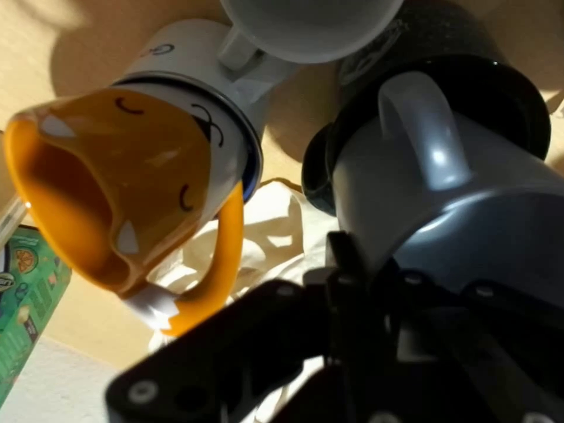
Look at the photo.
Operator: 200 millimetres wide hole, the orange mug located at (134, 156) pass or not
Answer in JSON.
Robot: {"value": true}
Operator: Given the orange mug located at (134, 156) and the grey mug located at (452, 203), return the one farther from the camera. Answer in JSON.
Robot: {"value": "orange mug"}
